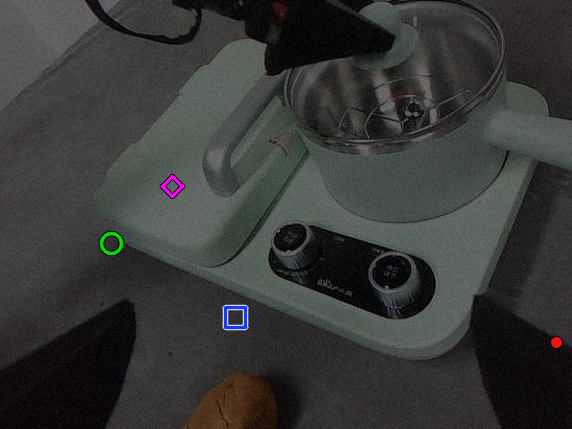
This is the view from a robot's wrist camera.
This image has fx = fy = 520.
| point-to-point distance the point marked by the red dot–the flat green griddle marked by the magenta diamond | 393 millimetres |
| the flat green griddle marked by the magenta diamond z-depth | 458 millimetres |
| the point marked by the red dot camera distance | 97 millimetres |
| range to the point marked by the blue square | 462 millimetres |
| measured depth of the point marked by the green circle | 576 millimetres |
